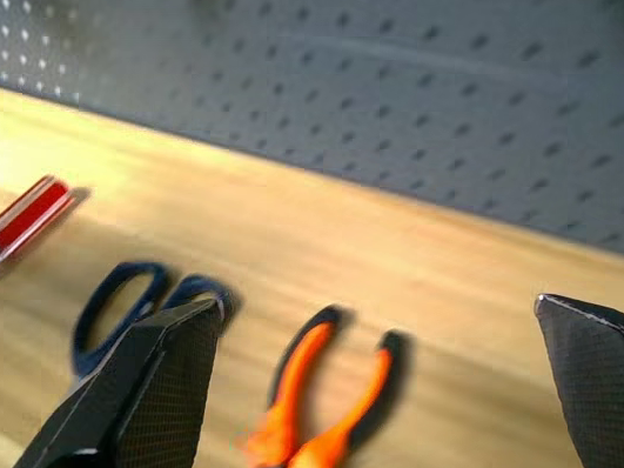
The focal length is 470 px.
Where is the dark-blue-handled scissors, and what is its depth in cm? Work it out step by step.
Position in the image: (194, 286)
Edges: (72, 352), (159, 263)
Span in pixels = √((159 - 72)² + (352 - 263)²) = 124 px
True span ≈ 7.0 cm
Distance from the camera = focal length × true span / span in pixels = 470 × 7.0 / 124 = 26.5 cm
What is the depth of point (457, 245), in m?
0.291
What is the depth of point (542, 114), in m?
0.228
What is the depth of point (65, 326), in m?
0.282
